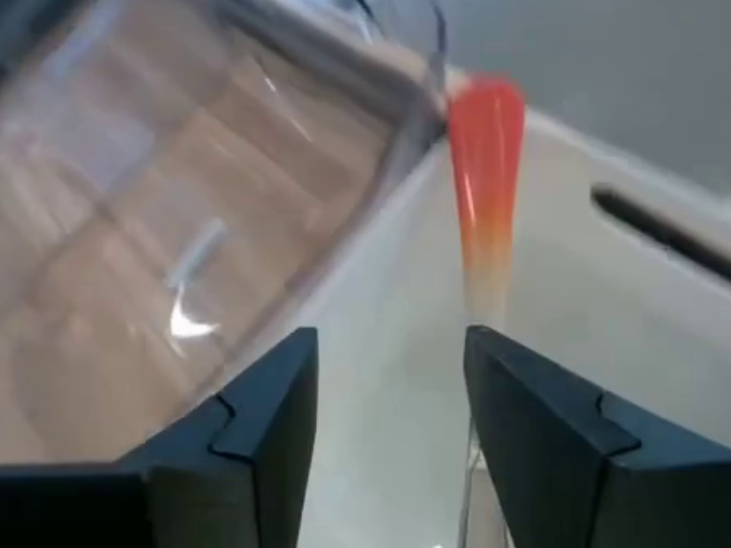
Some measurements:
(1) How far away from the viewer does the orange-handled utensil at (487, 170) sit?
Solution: 159 mm
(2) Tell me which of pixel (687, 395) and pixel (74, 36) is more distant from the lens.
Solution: pixel (74, 36)
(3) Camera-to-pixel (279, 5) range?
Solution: 304 mm
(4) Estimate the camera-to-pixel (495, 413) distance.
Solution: 92 mm
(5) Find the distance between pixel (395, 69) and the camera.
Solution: 265 mm
